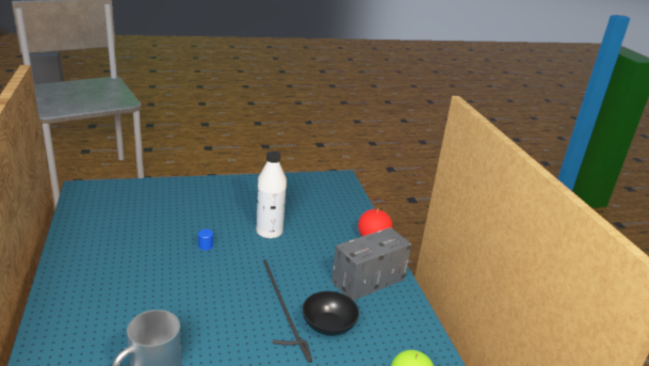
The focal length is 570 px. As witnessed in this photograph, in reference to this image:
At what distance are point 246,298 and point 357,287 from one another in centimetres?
20.8

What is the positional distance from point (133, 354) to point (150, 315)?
69 mm

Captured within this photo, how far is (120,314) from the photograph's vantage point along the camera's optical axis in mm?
1003

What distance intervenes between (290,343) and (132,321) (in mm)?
262

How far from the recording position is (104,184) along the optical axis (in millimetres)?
1373

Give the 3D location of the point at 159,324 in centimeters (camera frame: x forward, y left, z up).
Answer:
(92.3, 26.7, -22.9)

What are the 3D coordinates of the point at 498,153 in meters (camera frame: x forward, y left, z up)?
(1.318, -0.397, 0.068)

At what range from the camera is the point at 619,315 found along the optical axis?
0.980m

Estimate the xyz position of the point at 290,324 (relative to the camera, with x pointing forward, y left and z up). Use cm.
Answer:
(101.3, 6.1, -25.0)

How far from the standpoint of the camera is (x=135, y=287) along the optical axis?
1066 mm

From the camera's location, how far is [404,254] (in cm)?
111.8

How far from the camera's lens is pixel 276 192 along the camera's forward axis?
46.83 inches

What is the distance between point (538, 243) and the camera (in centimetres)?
118.7

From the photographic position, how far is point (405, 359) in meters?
0.892

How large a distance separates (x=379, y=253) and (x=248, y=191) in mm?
449

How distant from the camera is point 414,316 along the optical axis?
3.509ft
